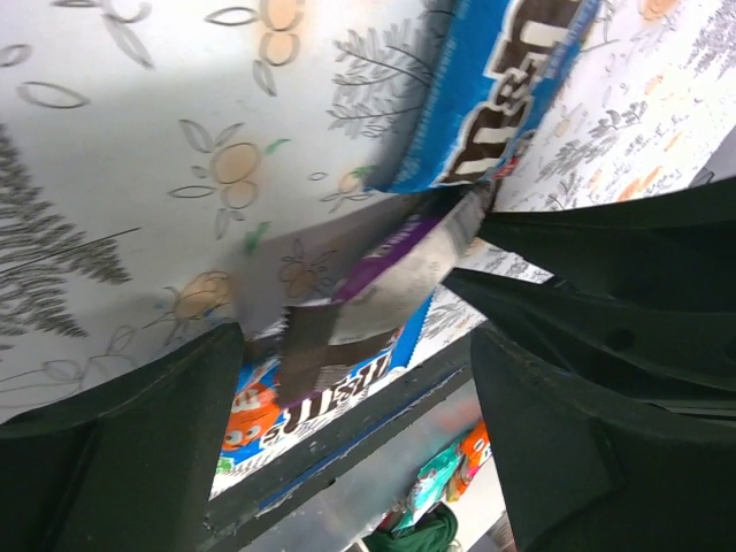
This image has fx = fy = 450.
Q1. The surface at x=315, y=81: more than 5 cm from the lens or not?
A1. Yes

Q2. is the surface at x=570, y=263 closer than 8 cm to the camera
A2. No

Q3. The surface at x=395, y=290 is how far from the camera? Use centimeters. Just the number.
A3. 13.1

Q4. The surface at x=317, y=122 — depth? Use centimeters. Just the number.
A4. 12.1

Q5. Compare the depth of the surface at x=567, y=407 and the surface at x=493, y=378; which is closer to the camera?
A5. surface at x=567, y=407

Q6. Say the depth of the surface at x=383, y=459. Use centimeters. Just the number.
A6. 44.3

Q7. Work out how far the surface at x=567, y=407 is from the surface at x=383, y=459. Use centimeters. Just the number.
A7. 39.4

